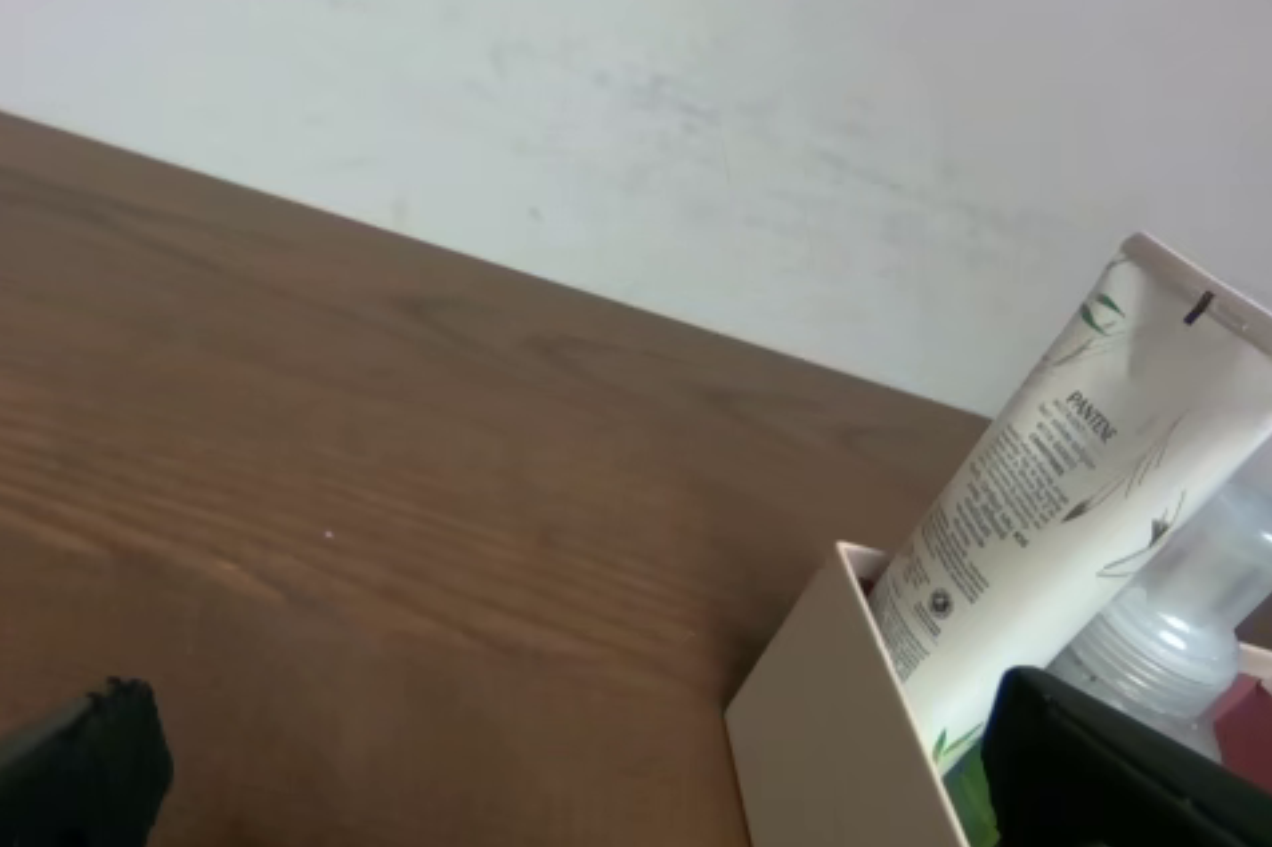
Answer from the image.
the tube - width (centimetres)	5
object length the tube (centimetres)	13
